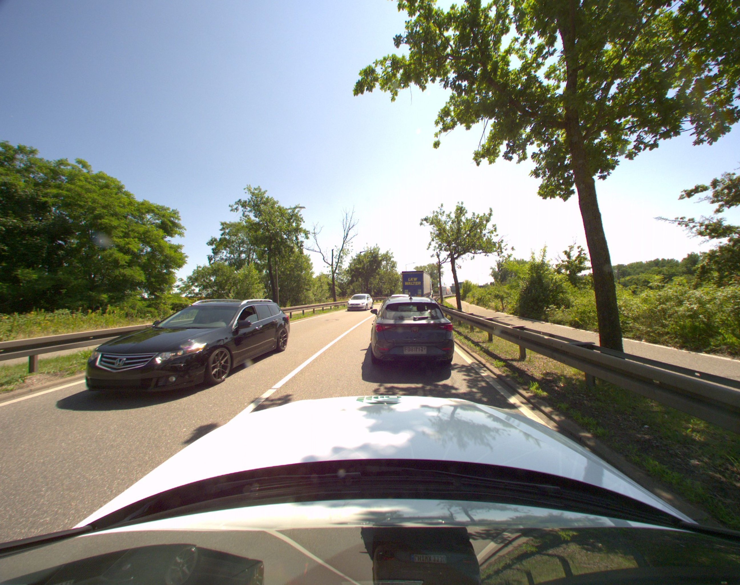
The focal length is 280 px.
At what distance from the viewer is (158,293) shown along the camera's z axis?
2099 centimetres

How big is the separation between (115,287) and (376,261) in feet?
90.5

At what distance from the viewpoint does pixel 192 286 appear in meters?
30.2

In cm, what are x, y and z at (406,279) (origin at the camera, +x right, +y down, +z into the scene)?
(371, -134, 3269)

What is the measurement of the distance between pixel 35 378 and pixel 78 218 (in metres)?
20.7

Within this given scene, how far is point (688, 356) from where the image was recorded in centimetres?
535

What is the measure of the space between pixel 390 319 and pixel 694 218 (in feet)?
46.2

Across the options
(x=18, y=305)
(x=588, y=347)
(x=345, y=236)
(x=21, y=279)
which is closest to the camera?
(x=588, y=347)

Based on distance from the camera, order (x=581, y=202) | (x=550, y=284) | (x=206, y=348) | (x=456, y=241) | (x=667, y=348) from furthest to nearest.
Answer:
(x=456, y=241) > (x=550, y=284) > (x=667, y=348) > (x=206, y=348) > (x=581, y=202)

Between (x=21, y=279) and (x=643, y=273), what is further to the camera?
(x=21, y=279)

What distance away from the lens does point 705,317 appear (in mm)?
6112

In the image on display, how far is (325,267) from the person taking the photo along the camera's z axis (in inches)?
1090

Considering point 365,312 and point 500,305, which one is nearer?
point 500,305

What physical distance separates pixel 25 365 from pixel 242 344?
15.3 ft

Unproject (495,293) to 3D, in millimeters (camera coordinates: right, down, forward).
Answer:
(9325, 179, 21427)

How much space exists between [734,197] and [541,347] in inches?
438

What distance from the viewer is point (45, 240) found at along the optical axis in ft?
53.4

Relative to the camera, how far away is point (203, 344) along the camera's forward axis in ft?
16.0

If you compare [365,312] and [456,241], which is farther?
[365,312]

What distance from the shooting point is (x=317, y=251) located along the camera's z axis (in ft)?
89.0

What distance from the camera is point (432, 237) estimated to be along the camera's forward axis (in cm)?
1463

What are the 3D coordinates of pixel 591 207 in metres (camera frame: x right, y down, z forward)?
(3.41, -1.29, 4.36)

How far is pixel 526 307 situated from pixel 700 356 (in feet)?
26.6
